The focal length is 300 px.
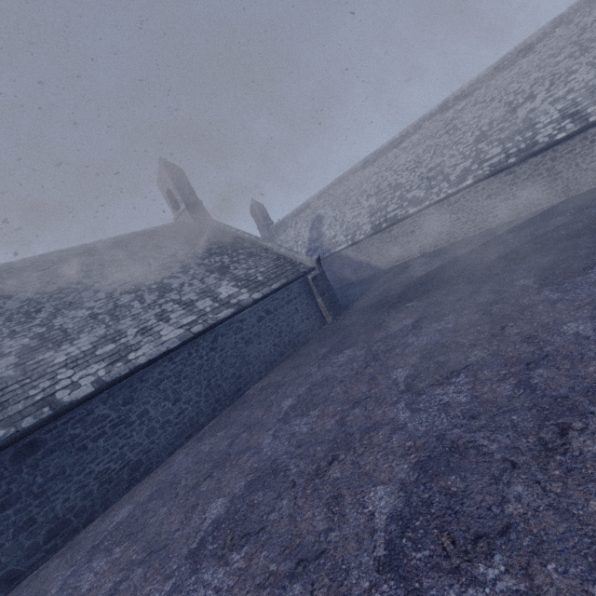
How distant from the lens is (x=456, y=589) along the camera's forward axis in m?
2.75

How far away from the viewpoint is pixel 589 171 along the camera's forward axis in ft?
47.2

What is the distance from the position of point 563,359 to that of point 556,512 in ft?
9.15

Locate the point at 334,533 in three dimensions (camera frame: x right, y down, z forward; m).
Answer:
(0.48, 3.09, 3.91)

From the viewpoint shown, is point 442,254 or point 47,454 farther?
point 442,254

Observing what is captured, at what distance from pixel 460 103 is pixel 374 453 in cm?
2468

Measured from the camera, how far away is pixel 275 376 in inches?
445

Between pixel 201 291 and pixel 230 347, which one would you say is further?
pixel 201 291

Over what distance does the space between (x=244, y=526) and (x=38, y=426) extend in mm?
5948

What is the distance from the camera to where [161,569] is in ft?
15.8

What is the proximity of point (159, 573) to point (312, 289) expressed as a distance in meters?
11.7

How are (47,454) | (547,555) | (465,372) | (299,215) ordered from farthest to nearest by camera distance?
(299,215) > (47,454) > (465,372) > (547,555)

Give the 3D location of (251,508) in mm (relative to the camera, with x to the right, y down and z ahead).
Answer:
(-792, 3622, 5117)

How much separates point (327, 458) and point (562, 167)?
18.4 m

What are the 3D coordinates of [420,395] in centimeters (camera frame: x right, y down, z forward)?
(238, 189, 579)

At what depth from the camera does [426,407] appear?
5.36 metres

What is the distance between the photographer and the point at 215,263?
577 inches

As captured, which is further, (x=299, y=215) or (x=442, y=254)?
(x=299, y=215)

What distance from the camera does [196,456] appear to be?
8109 mm

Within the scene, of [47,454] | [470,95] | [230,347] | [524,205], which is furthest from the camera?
[470,95]

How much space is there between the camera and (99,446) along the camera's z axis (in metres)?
8.00

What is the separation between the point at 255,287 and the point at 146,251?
239 inches

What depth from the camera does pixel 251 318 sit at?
12336mm
